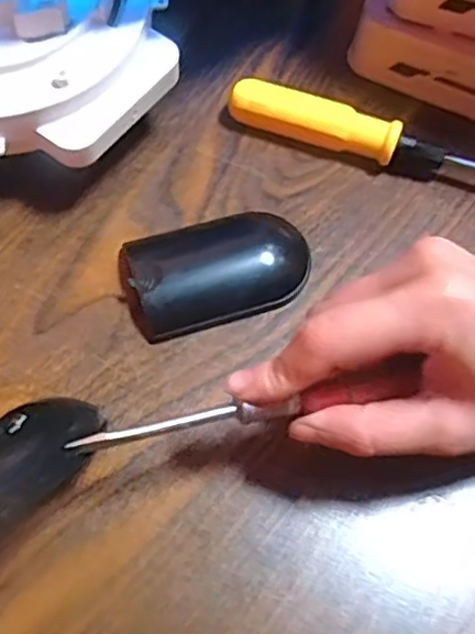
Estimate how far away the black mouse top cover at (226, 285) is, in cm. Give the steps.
Endpoints: (124, 297), (309, 245)
Actual size ≈ 8.5 cm
Size in the image = √((309 − 124)² + (297 − 245)²) = 192 px
Focal length ≈ 700 px
Depth = focal length × actual size / size in the image = 700 × 8.5 / 192 = 31.0 cm
